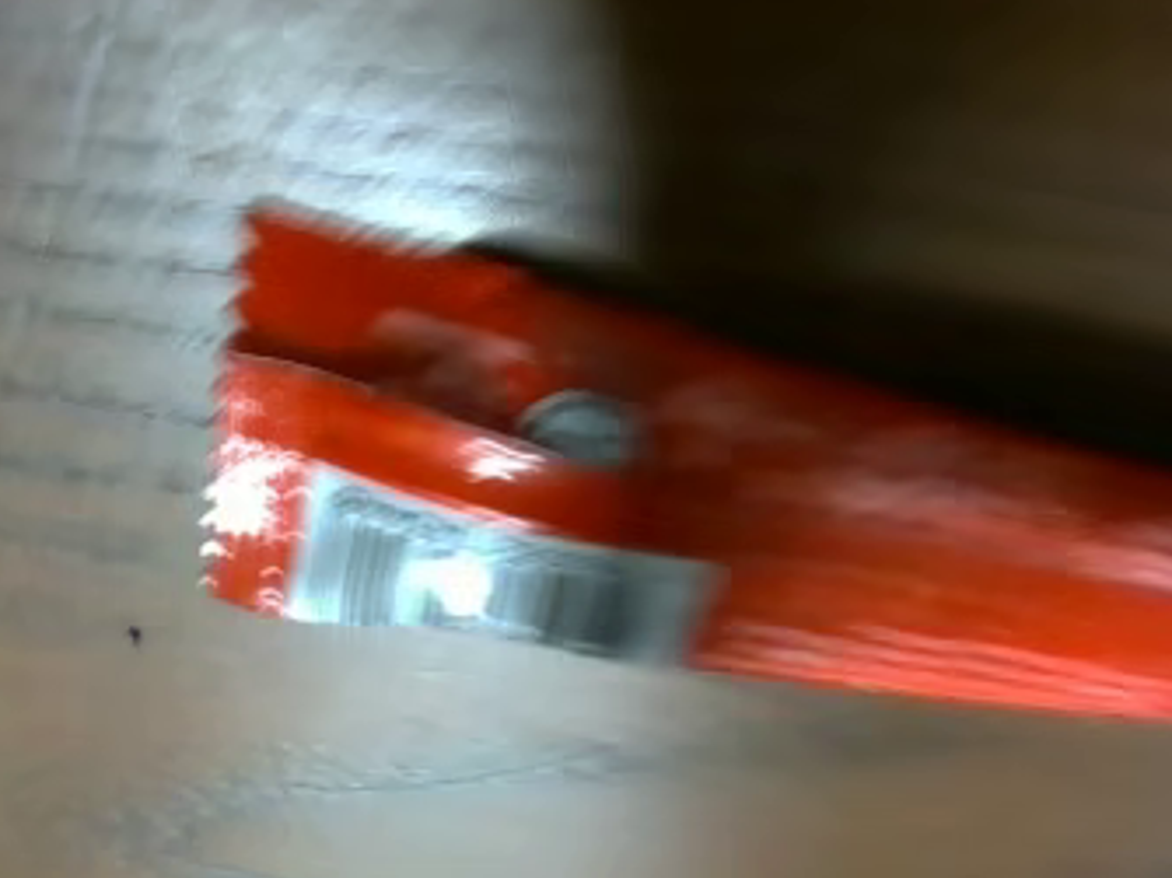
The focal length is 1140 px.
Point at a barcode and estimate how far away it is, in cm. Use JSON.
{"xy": [411, 564], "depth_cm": 9.0}
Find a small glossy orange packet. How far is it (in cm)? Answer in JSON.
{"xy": [519, 466], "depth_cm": 8.4}
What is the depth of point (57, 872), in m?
0.157
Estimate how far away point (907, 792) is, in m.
0.125
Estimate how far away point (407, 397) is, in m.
0.084
